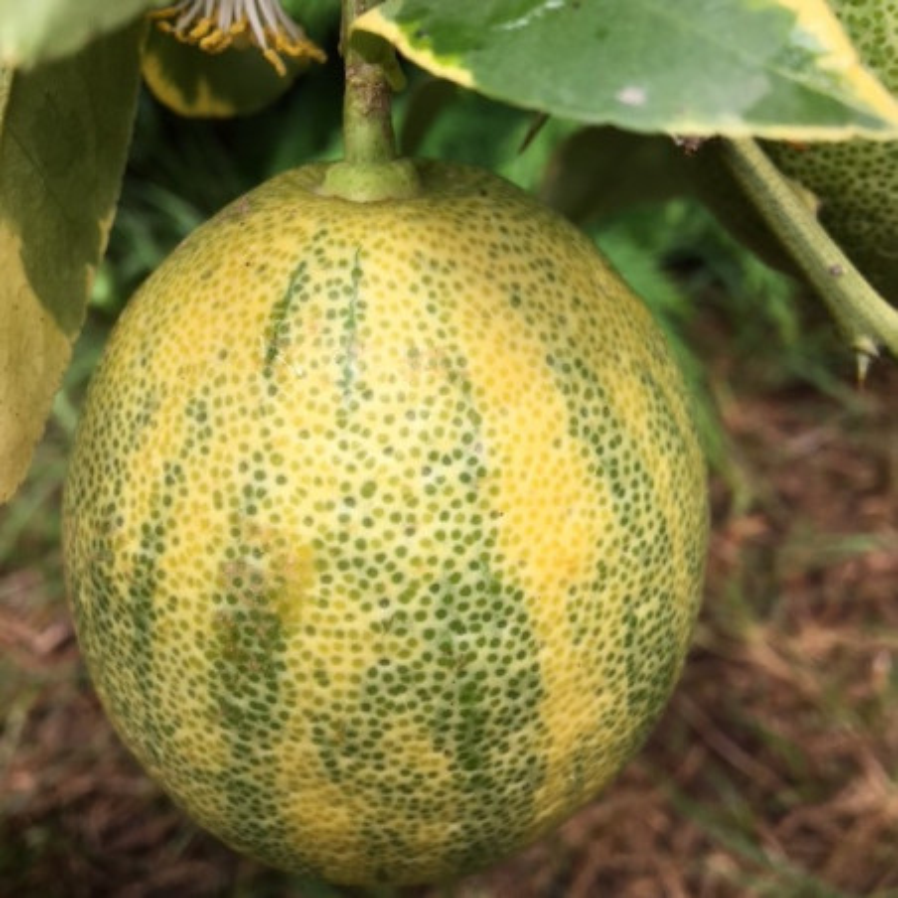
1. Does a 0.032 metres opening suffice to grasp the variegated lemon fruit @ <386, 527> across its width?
Nope.
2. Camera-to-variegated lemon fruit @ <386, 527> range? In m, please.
0.238 metres.
